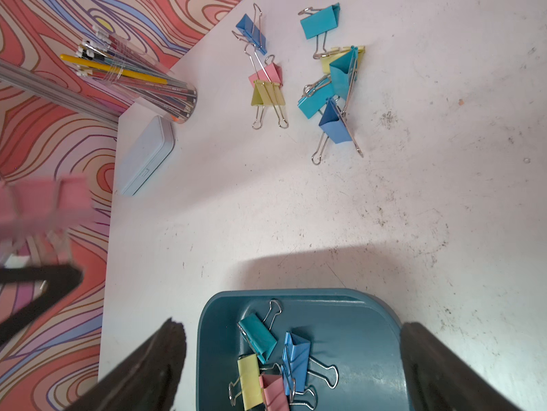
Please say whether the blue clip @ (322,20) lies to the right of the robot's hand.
yes
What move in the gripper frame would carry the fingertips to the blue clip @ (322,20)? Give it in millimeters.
right: 33 mm, then up: 162 mm, then forward: 342 mm
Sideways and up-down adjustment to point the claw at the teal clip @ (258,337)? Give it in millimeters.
left: 52 mm, then down: 190 mm
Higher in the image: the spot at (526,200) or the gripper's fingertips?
the spot at (526,200)
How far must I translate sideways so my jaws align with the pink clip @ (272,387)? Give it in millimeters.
left: 31 mm
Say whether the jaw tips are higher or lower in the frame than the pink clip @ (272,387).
higher
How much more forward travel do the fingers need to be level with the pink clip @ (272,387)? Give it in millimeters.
91 mm
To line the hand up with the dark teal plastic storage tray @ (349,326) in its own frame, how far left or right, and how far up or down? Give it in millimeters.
right: 57 mm, then down: 138 mm
